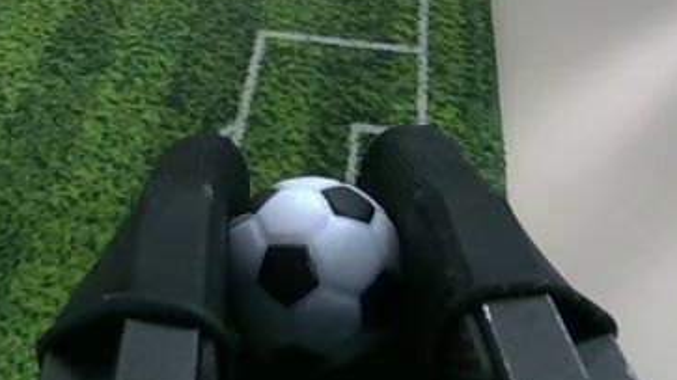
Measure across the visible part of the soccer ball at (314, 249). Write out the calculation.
Real size ≈ 2.0 cm
Edge pixels: (314, 177), (314, 367)
Size in the image = 367 - 177 = 190 px
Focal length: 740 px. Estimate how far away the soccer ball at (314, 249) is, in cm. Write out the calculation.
Depth = focal length · real size / size in the image = 740 · 2.0 / 190 = 7.8 cm
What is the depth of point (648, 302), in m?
0.103
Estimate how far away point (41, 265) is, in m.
0.103
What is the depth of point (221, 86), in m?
0.131
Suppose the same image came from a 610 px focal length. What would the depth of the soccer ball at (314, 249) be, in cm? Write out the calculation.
Depth = focal length · real size / size in the image = 610 · 2.0 / 190 = 6.4 cm
